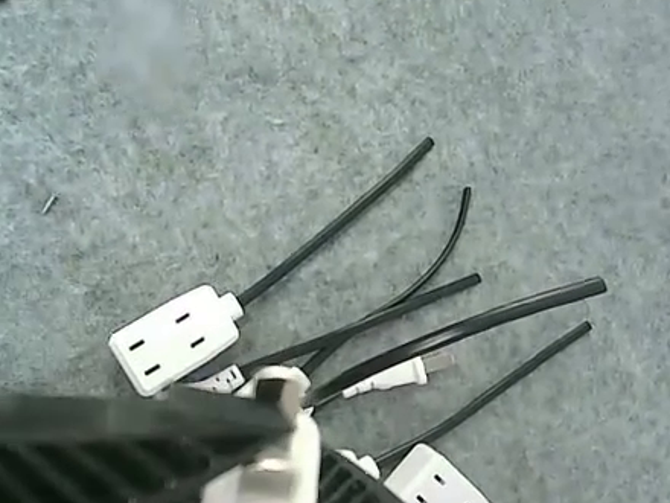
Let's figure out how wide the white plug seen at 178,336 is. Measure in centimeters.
3.0 cm
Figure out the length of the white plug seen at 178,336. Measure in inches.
Somewhere around 2.2 in.
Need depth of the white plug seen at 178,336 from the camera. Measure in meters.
I'd say 0.285 m.
